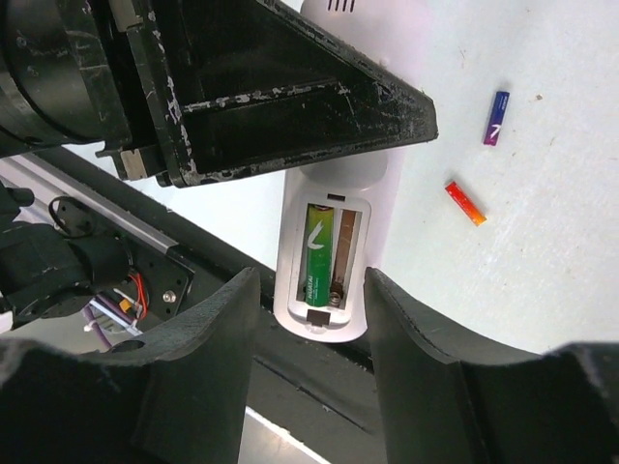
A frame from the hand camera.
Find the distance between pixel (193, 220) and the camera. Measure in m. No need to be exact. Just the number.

0.42

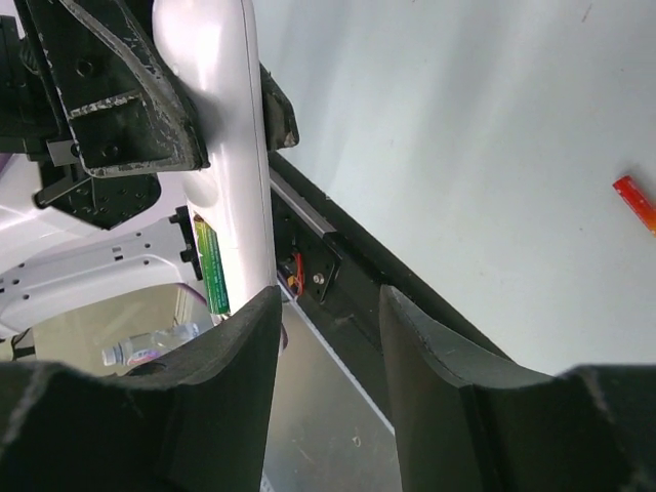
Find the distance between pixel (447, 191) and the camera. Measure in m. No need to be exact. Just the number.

0.35

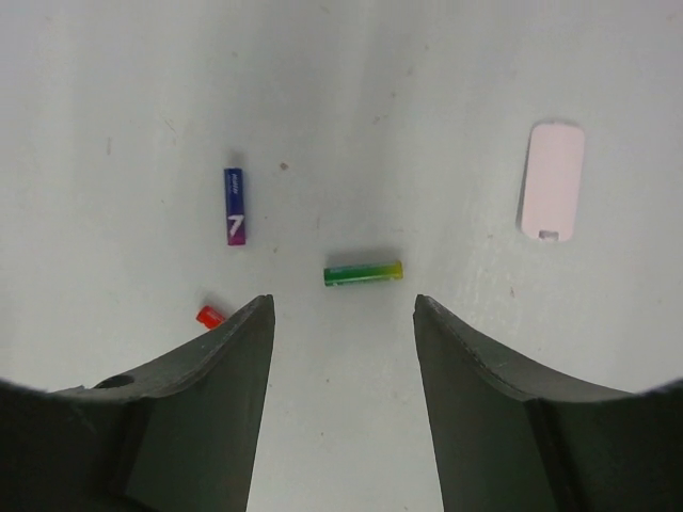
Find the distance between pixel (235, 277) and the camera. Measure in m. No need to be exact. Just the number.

0.24

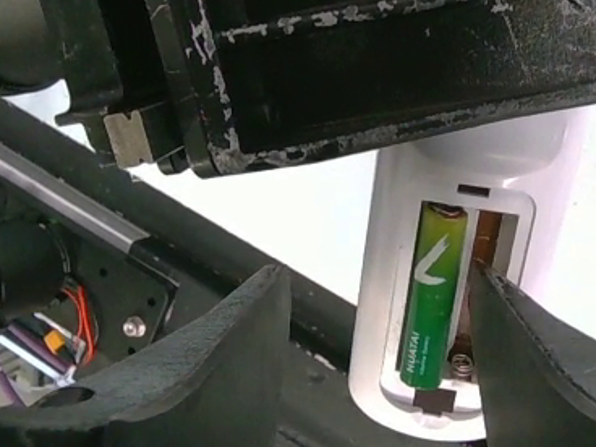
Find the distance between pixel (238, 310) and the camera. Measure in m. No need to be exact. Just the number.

0.12

